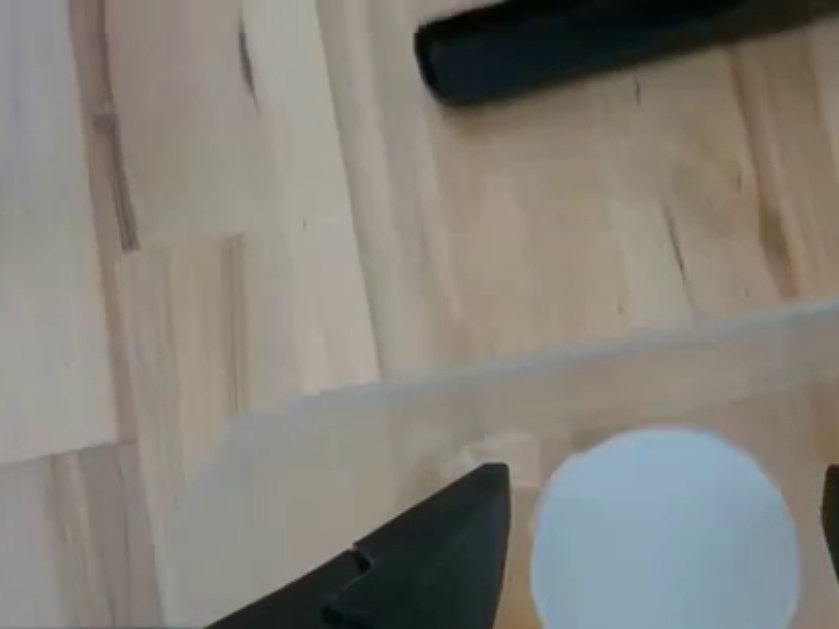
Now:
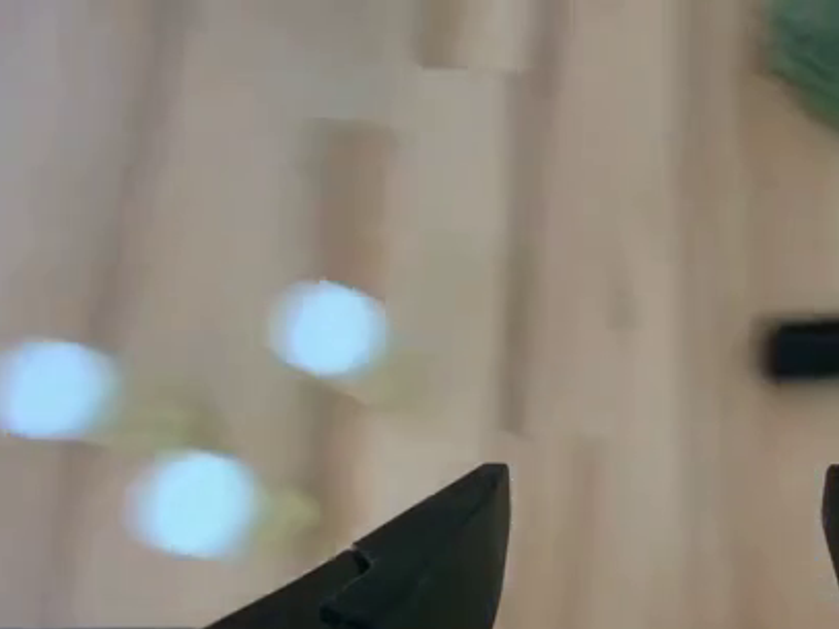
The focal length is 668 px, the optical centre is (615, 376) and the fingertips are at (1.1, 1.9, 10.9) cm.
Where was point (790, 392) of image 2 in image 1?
[483, 120]
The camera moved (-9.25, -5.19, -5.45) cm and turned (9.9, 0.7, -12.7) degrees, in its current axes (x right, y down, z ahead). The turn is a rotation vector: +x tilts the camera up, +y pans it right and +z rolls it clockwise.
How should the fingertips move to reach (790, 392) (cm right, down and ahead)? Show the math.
Same point in image 1: (483, 120)
Lens distortion: small
Corrected for the turn = (483, 120) rotated by (-9.9, -0.7, 12.7) degrees = (526, 222)
Disparity in x = 526 - 790 = -264 px
Pixels from centre = 526 - 615 = -89 px
Depth = (focal length * move right - pixels from centre * move ahead) / disparity = (668 * (-9.25) - (-89) * (-5.45)) / (-264) = (-6179 - 485.05) / (-264) = -6664.05 / (-264) = 25.2 cm
Right of the camera = (x - centre x) * depth / focal length = (790 - 615) * 25.2 / 668 = 6.6 cm
Down from the camera = (y - centre y) * depth / focal length = (392 - 376) * 25.2 / 668 = 0.6 cm
Offset = (right, down, depth) - fingertips = (6.6, 0.6, 25.2) - (1.1, 1.9, 10.9) = (5.5, -1.3, 14.3) cm
Between the fingers? no
